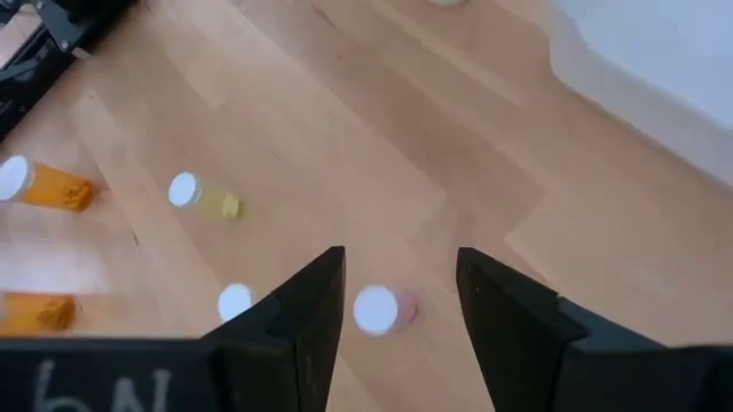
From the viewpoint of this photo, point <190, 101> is 15.4 inches away.
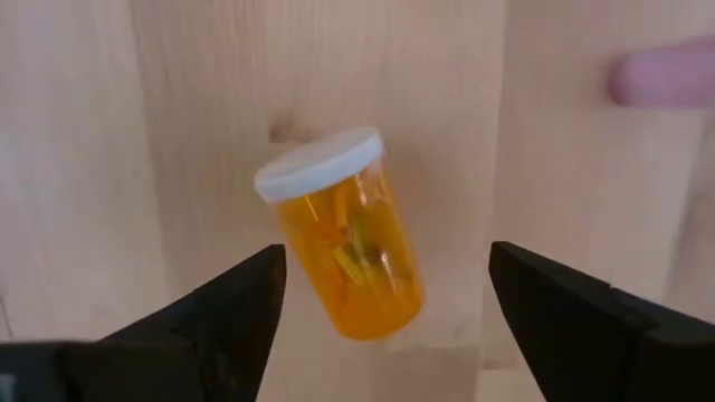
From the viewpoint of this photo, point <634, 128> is 6.2 inches away.
